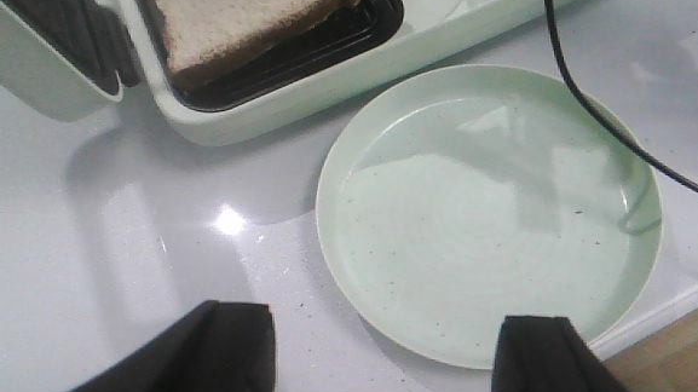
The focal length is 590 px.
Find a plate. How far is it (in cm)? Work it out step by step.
Pixel: (479, 203)
Edge pixels: (366, 106), (600, 334)
Span in the image = √((600 - 366)² + (334 - 106)²) = 327 px
Actual span ≈ 18.1 cm
Depth = focal length · actual span / span in the image = 590 · 18.1 / 327 = 32.7 cm
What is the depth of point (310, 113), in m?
0.351
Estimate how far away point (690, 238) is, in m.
0.328
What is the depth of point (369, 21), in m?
0.335
